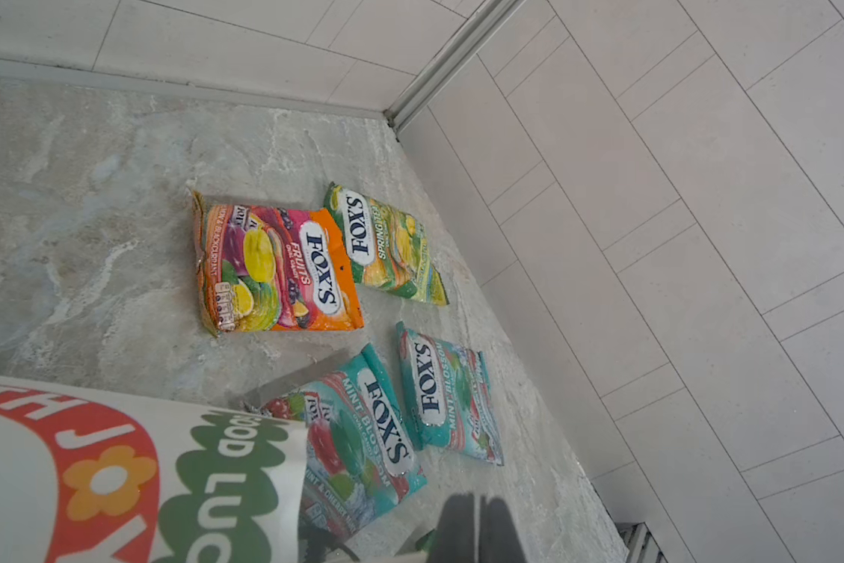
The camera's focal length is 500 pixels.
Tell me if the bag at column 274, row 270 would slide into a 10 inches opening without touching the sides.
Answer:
Yes.
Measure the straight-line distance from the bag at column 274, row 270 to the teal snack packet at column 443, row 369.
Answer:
Roughly 9.2 inches.
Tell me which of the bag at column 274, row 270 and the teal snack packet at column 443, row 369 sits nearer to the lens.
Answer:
the bag
